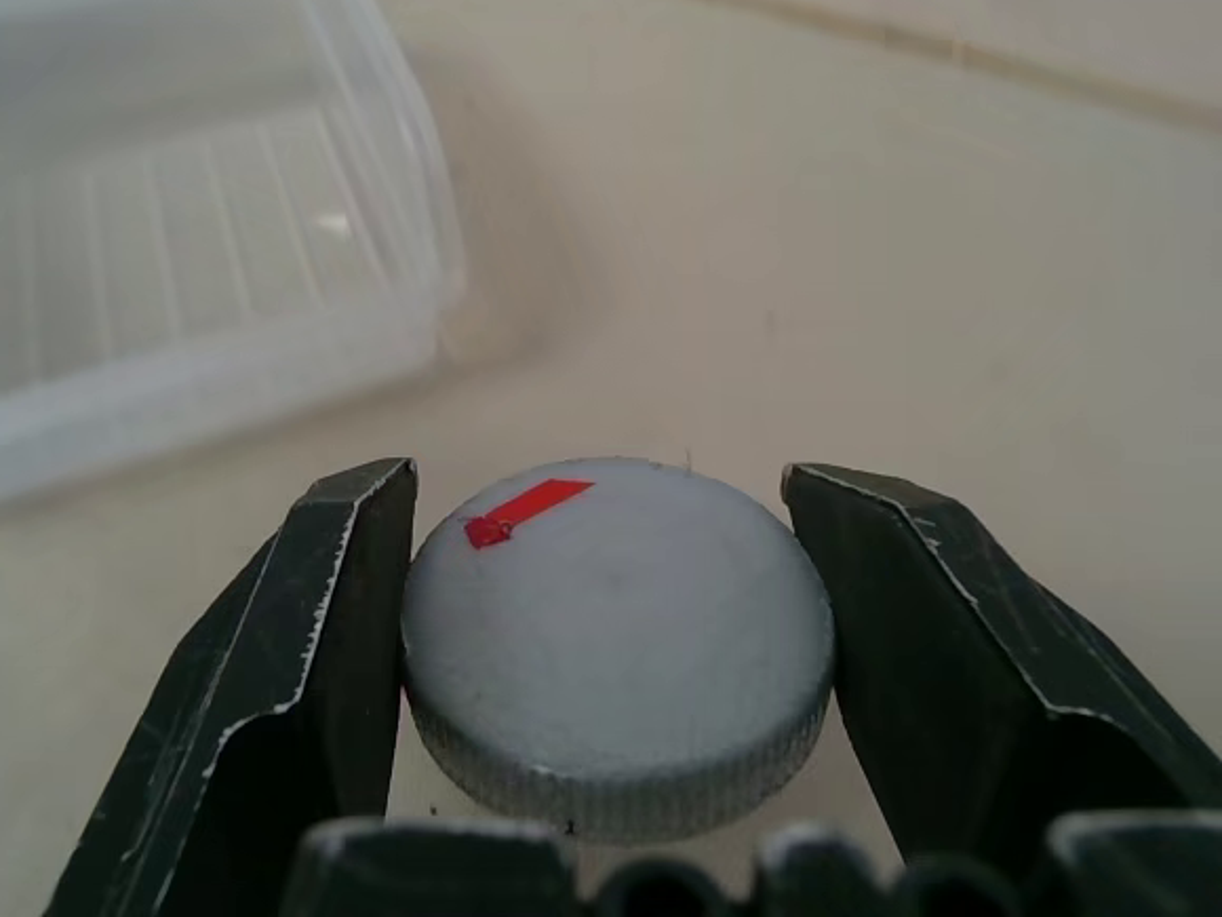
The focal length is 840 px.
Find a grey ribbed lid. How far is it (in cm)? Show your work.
Pixel: (620, 652)
Edges: (407, 650), (831, 650)
Apparent size = 831 − 407 = 424 px
True size ≈ 4.1 cm
Distance from the camera = focal length × true size / apparent size = 840 × 4.1 / 424 = 8.1 cm
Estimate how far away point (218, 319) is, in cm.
15.7
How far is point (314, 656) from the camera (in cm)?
6.1
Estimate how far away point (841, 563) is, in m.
0.086
